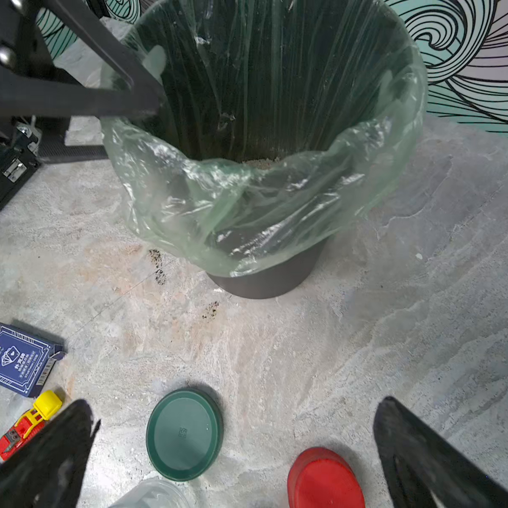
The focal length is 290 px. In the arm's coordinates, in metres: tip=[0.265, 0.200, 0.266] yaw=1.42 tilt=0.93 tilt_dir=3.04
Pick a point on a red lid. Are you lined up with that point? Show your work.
Red lid: at (322, 484)
Going straight down, the gripper lands at: (243, 407)
Gap right in the picture ≈ 0.075 m
Gap up in the picture ≈ -0.060 m
Picture right, in the arm's axes = (cos(yaw), sin(yaw)) = (cos(1.42), sin(1.42)) = (0.150, 0.989)
Picture up, in the arm's axes = (-sin(yaw), cos(yaw)) = (-0.989, 0.150)
Move = gap right × picture right + gap up × picture up = 0.075 × (0.150, 0.989) + (-0.060) × (-0.989, 0.150) = (0.071, 0.065) m
Goal = tip + move = (0.265, 0.200) + (0.071, 0.065) = (0.336, 0.265) m
Distance to move = √(0.071² + 0.065²) = 0.096 m
Lined up (within 0.02 m)? 0.096 ≥ 0.02, so no
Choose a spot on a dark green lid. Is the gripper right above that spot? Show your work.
Dark green lid: at (184, 429)
Going straight down, the gripper lands at: (243, 407)
Gap right in the picture ≈ -0.065 m
Gap up in the picture ≈ -0.021 m
Picture right, in the arm's axes = (cos(yaw), sin(yaw)) = (cos(1.42), sin(1.42)) = (0.150, 0.989)
Picture up, in the arm's axes = (-sin(yaw), cos(yaw)) = (-0.989, 0.150)
Move = gap right × picture right + gap up × picture up = -0.065 × (0.150, 0.989) + (-0.021) × (-0.989, 0.150) = (0.011, -0.067) m
Goal = tip + move = (0.265, 0.200) + (0.011, -0.067) = (0.276, 0.133) m
Distance to move = √(0.011² + (-0.067)²) = 0.068 m
Lined up (within 0.02 m)? 0.068 ≥ 0.02, so no
